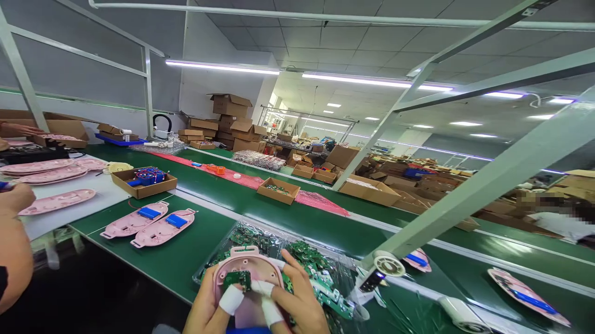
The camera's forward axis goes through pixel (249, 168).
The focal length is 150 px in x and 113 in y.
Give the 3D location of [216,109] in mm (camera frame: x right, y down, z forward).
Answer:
(-635, -1491, 2794)

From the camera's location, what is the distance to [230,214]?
0.607 meters

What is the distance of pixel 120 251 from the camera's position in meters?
0.402

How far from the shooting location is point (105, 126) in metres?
1.232

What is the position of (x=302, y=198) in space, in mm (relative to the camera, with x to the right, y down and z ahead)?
(325, 248, 907)

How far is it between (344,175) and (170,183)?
3.806ft

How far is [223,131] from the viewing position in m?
2.789

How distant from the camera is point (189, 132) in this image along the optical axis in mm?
1587

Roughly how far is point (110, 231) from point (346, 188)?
135.8 cm

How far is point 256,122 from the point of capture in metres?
3.930

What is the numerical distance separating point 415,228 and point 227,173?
0.874m

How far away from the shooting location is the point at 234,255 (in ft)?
0.689

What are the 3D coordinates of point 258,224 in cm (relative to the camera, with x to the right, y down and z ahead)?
(3.5, 29.7, 58.1)

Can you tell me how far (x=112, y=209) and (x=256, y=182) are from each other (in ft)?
2.340

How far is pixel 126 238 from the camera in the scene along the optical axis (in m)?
0.429

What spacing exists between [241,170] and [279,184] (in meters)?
0.580

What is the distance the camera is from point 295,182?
4.551 ft
